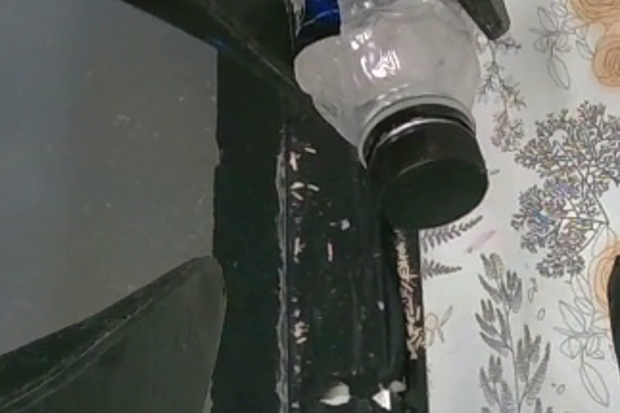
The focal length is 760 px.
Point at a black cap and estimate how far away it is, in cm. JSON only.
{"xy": [425, 154], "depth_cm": 18.5}
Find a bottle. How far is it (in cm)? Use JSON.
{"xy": [386, 43], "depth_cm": 19.9}
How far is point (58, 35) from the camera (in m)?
0.608
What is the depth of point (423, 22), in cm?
20.3
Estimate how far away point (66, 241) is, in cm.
53.6
